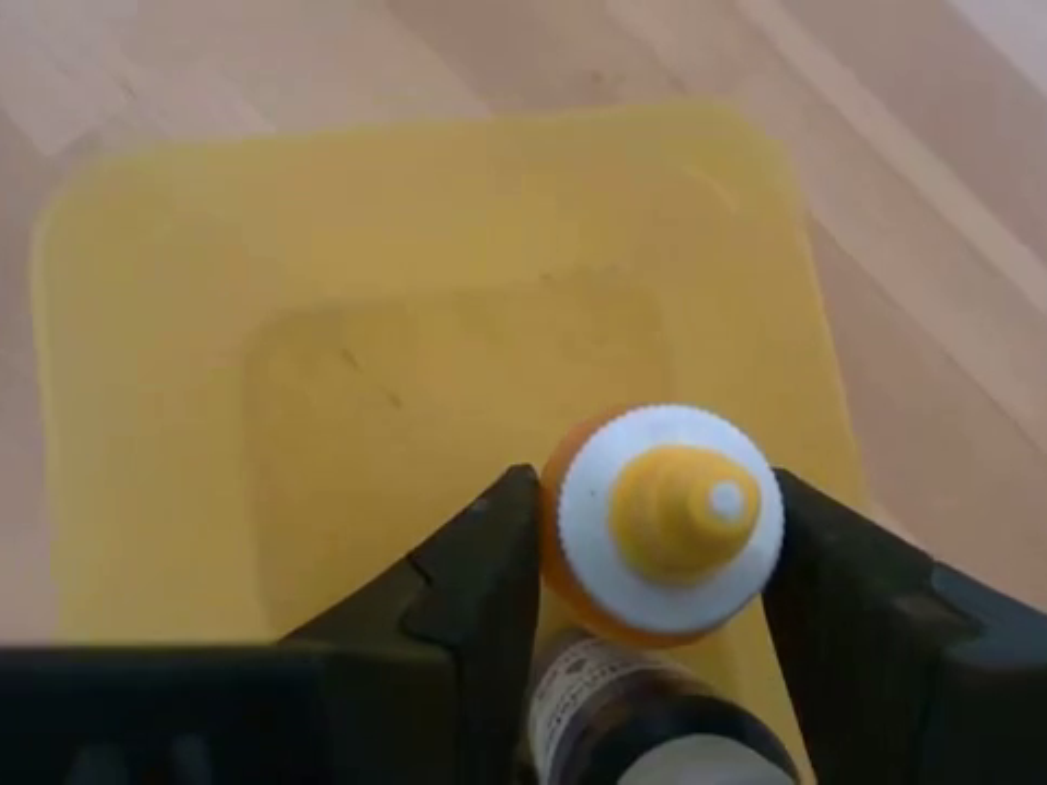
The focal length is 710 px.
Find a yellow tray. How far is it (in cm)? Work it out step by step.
Location: (345, 306)
Edges: (44, 408), (826, 337)
Span in the image = √((826 − 44)² + (408 − 337)²) = 785 px
Actual span ≈ 19.2 cm
Depth = focal length × actual span ÷ span in the image = 710 × 19.2 ÷ 785 = 17.4 cm
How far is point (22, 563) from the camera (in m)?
0.153
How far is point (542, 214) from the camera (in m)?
0.186
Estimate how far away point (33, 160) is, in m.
0.169
